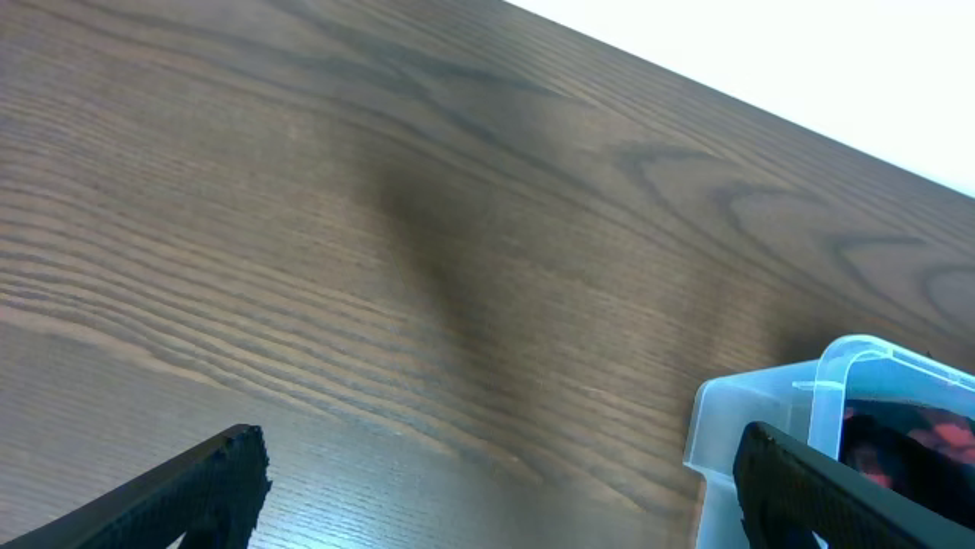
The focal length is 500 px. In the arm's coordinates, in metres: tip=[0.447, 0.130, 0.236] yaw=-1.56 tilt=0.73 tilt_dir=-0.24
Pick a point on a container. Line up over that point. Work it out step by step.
Container: at (861, 353)
Spot straight below the gripper: (410, 414)
Offset right in the image ≈ 0.211 m
Offset up in the image ≈ 0.033 m
Image right, in the arm's axes = (cos(yaw), sin(yaw)) = (cos(-1.56), sin(-1.56)) = (0.011, -1.000)
Image up, in the arm's axes = (-sin(yaw), cos(yaw)) = (1.000, 0.011)
Move = offset right × image right + offset up × image up = 0.211 × (0.011, -1.000) + 0.033 × (1.000, 0.011) = (0.035, -0.211) m
New position = tip + move = (0.447, 0.130) + (0.035, -0.211) = (0.482, -0.081) m
Distance to move = √(0.035² + (-0.211)²) = 0.214 m
Lined up already (within 0.02 m)? 0.214 ≥ 0.02, so no
